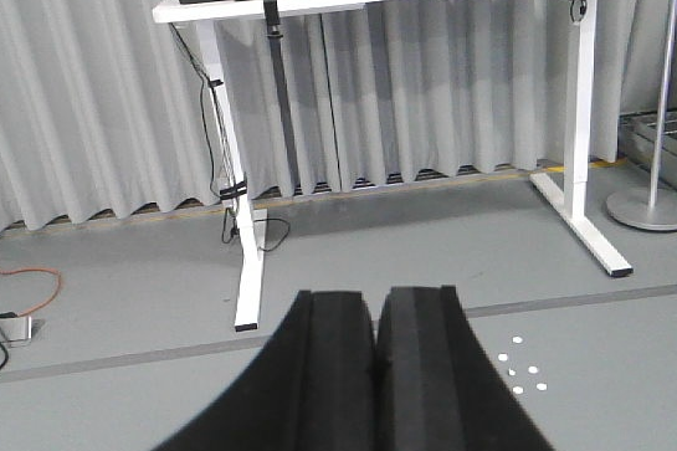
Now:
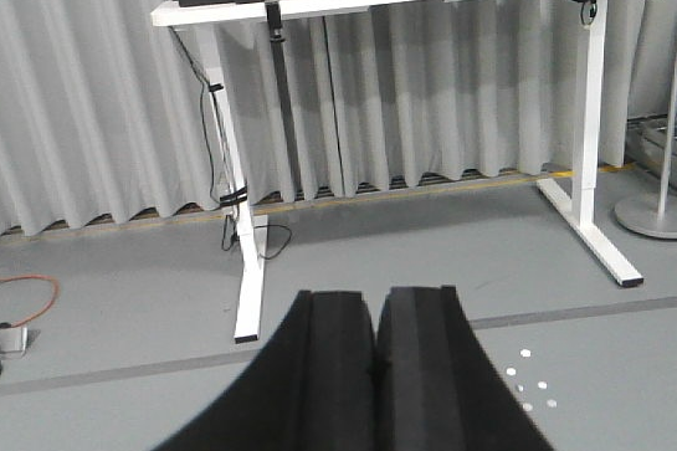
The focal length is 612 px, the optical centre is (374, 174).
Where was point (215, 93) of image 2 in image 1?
[215, 89]
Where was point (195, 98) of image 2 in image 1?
[195, 94]
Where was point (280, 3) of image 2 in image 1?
[277, 0]
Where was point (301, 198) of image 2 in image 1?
[299, 193]
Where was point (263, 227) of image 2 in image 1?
[263, 221]
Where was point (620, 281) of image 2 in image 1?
[610, 271]
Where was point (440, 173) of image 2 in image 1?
[436, 168]
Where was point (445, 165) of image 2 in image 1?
[441, 161]
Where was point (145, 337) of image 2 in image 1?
[148, 326]
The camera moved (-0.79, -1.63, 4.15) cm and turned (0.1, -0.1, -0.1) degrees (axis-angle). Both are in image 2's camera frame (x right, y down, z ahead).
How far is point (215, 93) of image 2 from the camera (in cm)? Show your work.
Same point in image 1: (215, 89)
Lens distortion: small
With the camera's turn undone = (215, 89) rotated by (-0.1, 0.1, 0.1) degrees = (216, 90)
Shift in y = 90 - 93 = -3 px, too small to triangulate
Depth by eye ≈ 160.4 cm
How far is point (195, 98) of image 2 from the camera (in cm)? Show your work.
Same point in image 1: (195, 94)
Lens distortion: small
With the camera's turn undone = (195, 94) rotated by (-0.1, 0.1, 0.1) degrees = (196, 95)
Shift in y = 95 - 98 = -3 px, too small to triangulate
Depth by eye ≈ 211.4 cm
